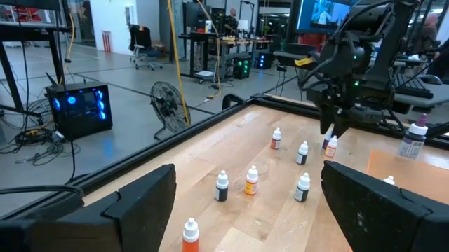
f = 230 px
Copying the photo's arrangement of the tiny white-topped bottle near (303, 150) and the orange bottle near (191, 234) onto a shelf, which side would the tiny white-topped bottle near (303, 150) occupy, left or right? right
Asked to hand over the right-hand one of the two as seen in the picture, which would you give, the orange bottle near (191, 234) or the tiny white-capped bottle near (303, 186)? the tiny white-capped bottle
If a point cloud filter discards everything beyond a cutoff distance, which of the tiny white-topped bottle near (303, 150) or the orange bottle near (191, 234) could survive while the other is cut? the orange bottle
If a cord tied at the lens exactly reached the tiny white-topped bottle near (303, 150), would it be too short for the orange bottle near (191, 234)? no
